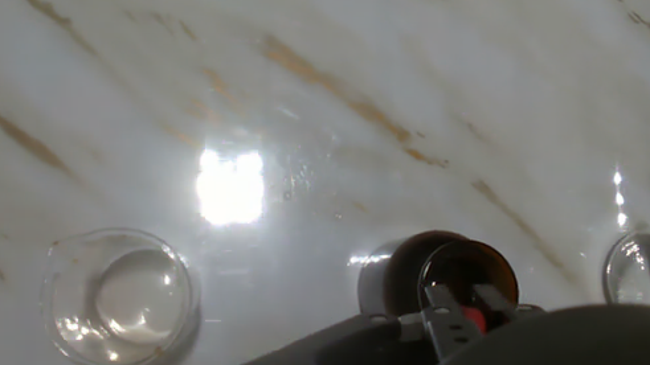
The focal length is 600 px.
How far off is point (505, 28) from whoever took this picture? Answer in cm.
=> Roughly 37.5 cm.
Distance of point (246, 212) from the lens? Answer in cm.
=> Point (246, 212) sits about 33.8 cm away.
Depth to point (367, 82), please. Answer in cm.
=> Estimated at 35.8 cm.
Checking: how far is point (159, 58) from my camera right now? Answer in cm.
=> Roughly 34.4 cm from the viewpoint.
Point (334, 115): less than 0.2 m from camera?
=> No.
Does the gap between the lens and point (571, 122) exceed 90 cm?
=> No.
